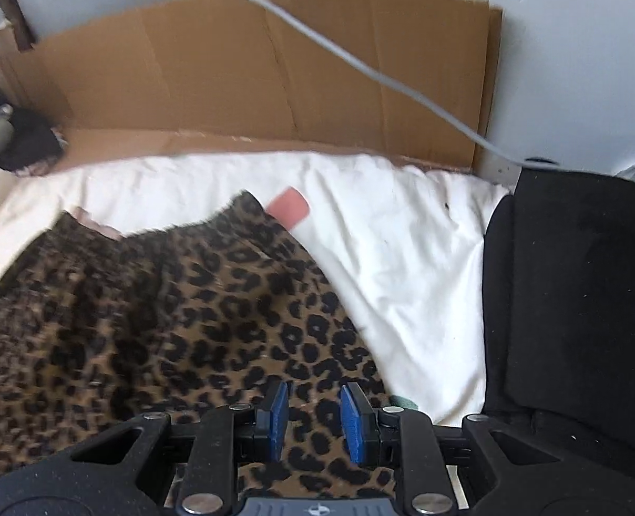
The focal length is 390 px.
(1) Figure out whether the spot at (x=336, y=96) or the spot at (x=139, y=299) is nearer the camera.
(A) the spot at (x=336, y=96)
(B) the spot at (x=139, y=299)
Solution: B
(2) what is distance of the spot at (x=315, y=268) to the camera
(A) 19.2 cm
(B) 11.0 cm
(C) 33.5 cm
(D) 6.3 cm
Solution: C
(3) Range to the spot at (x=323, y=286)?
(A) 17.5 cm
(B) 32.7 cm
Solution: B
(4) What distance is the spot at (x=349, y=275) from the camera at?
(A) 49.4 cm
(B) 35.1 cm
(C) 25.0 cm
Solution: B
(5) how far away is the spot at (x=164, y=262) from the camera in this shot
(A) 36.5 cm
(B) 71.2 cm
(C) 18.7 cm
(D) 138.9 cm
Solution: A
